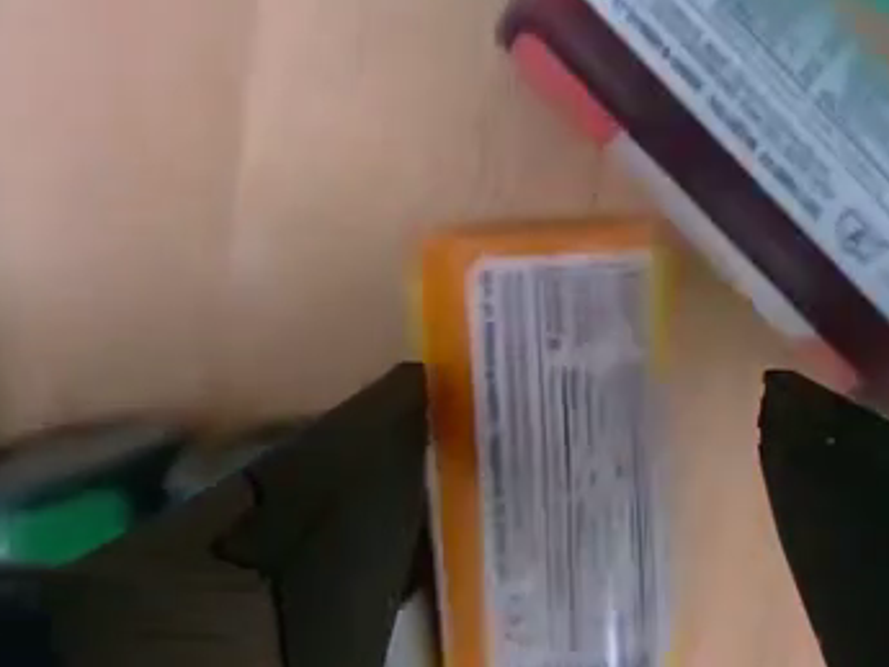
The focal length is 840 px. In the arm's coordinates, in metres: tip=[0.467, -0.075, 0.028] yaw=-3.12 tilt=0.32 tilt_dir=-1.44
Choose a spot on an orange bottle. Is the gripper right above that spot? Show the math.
Orange bottle: at (542, 459)
Spot straight below the gripper: (589, 403)
Error right in the image ≈ -0.006 m
Error up in the image ≈ -0.006 m
Image right, in the arm's axes = (cos(yaw), sin(yaw)) = (cos(-3.12), sin(-3.12)) = (-1.000, -0.022)
Image up, in the arm's axes = (-sin(yaw), cos(yaw)) = (0.022, -1.000)
Move = error right × image right + error up × image up = -0.006 × (-1.000, -0.022) + (-0.006) × (0.022, -1.000) = (0.006, 0.006) m
Target = tip + move = (0.467, -0.075) + (0.006, 0.006) = (0.473, -0.069) m
Distance to move = √(0.006² + 0.006²) = 0.008 m
Lined up (within 0.02 m)? 0.008 < 0.02, so yes
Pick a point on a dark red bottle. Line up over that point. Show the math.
Dark red bottle: at (787, 148)
Spot straight below the gripper: (589, 403)
Error right in the image ≈ 0.023 m
Error up in the image ≈ 0.033 m
Image right, in the arm's axes = (cos(yaw), sin(yaw)) = (cos(-3.12), sin(-3.12)) = (-1.000, -0.022)
Image up, in the arm's axes = (-sin(yaw), cos(yaw)) = (0.022, -1.000)
Move = error right × image right + error up × image up = 0.023 × (-1.000, -0.022) + 0.033 × (0.022, -1.000) = (-0.022, -0.034) m
Target = tip + move = (0.467, -0.075) + (-0.022, -0.034) = (0.445, -0.109) m
Distance to move = √((-0.022)² + (-0.034)²) = 0.040 m
Already lined up (within 0.02 m)? 0.040 ≥ 0.02, so no
